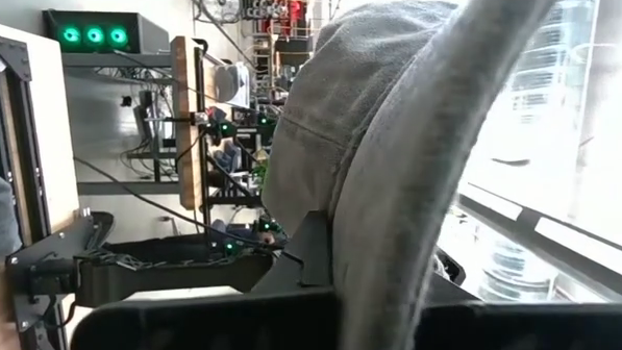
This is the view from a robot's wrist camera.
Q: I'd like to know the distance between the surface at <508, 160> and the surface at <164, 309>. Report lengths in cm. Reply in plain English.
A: Straight-line distance, the surface at <508, 160> to the surface at <164, 309>: 279.4cm.
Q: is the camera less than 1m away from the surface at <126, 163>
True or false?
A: False
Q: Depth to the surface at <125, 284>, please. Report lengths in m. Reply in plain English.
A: From the viewpoint of this photo, the surface at <125, 284> is 0.551m away.
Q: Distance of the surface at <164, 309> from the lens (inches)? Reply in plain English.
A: The distance between the lens and the surface at <164, 309> is 1.3in.
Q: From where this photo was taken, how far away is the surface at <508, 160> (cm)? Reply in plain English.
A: The surface at <508, 160> lies at roughly 241.2cm from the camera.
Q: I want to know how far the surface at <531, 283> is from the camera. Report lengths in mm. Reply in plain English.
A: From the viewpoint of this photo, the surface at <531, 283> is 2236mm away.
